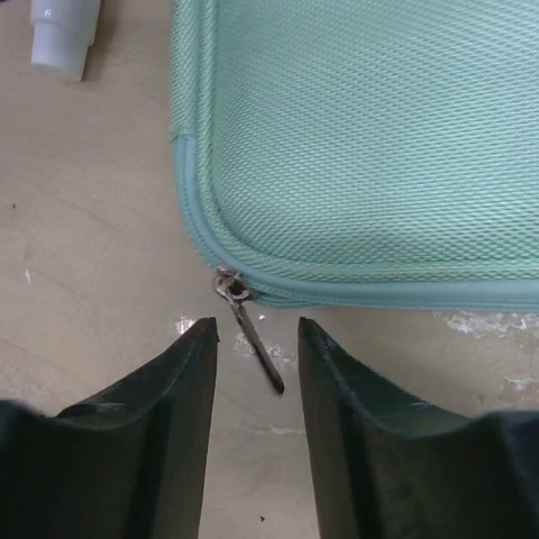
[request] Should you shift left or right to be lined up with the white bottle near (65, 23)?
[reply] Left, no doubt.
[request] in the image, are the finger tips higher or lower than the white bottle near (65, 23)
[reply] In the image, the finger tips appear lower than the white bottle near (65, 23).
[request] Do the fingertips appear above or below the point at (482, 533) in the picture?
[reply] The fingertips appear above the point at (482, 533) in the picture.
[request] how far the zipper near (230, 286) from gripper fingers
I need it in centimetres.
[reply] 3.6 cm, roughly.
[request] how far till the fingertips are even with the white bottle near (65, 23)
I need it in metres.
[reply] 0.154 m in the pointing direction.
